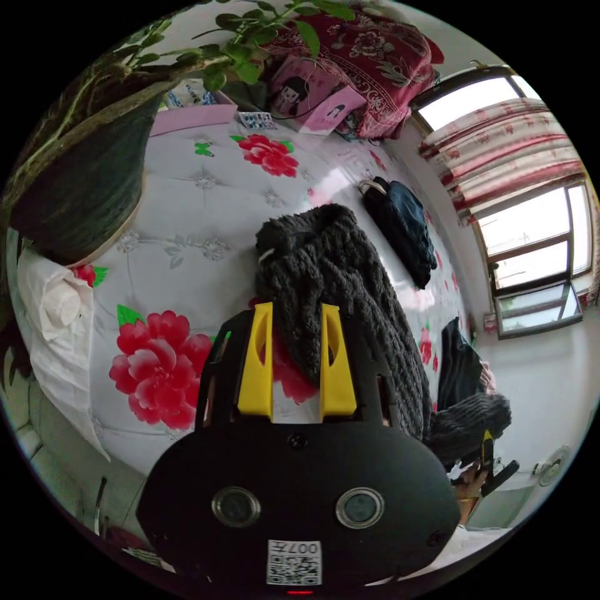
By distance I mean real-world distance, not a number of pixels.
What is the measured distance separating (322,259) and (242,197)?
0.486ft

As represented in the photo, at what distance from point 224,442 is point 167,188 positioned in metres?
0.270

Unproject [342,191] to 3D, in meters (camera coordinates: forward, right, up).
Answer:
(0.364, 0.096, 0.273)

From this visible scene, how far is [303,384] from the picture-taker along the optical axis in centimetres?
21.8

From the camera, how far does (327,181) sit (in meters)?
0.337

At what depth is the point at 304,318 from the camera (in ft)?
0.598

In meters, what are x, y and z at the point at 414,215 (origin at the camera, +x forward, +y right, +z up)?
(0.433, 0.347, 0.275)

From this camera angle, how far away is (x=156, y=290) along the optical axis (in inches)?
5.63

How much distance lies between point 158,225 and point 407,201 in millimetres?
624

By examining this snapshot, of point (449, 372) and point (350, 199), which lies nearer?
point (350, 199)

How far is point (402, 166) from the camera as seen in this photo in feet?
3.083

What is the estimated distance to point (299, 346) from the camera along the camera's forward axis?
0.185 m

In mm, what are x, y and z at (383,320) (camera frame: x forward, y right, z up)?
(267, 132, -25)

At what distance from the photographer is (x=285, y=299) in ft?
0.579

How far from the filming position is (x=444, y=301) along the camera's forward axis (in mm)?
755

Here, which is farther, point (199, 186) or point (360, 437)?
point (199, 186)

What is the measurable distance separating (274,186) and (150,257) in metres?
0.215

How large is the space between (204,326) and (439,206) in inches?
71.32

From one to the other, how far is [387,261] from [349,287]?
0.284 meters

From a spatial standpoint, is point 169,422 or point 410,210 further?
point 410,210

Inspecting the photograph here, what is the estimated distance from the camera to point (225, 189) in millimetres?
202

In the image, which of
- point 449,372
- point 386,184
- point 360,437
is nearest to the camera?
point 360,437

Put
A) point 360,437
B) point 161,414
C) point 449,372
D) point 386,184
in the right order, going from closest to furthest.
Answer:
point 360,437
point 161,414
point 386,184
point 449,372
